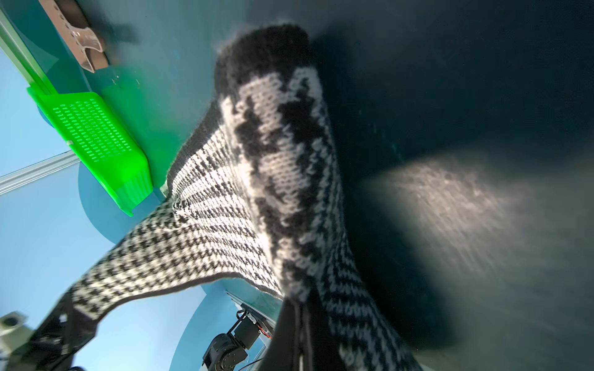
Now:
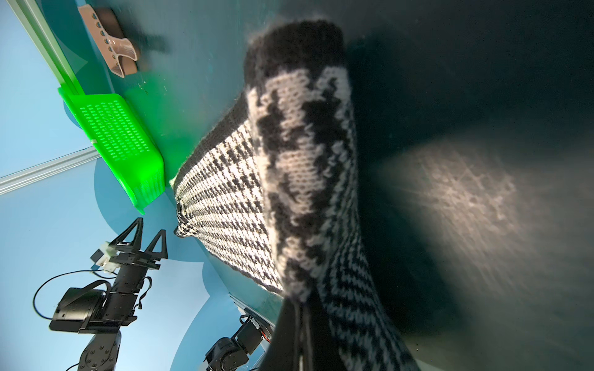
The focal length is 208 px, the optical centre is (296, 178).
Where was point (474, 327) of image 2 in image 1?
[454, 310]
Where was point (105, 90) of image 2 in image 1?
[80, 88]
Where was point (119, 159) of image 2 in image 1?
[99, 160]
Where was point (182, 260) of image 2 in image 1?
hidden
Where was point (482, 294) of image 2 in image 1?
[460, 276]
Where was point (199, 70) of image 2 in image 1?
[166, 58]
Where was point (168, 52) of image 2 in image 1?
[136, 42]
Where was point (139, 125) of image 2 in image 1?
[119, 123]
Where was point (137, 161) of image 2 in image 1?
[119, 162]
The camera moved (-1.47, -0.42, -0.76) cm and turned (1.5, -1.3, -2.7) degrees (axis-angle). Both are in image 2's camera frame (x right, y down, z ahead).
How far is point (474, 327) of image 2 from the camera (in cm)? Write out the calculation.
Match in image 1: (454, 310)
Lens distortion: small, but non-square pixels can throw off triangulation
Depth ≈ 11.6 cm
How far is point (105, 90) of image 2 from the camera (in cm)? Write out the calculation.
Match in image 1: (80, 88)
Lens distortion: small, but non-square pixels can throw off triangulation
Depth ≈ 58.1 cm
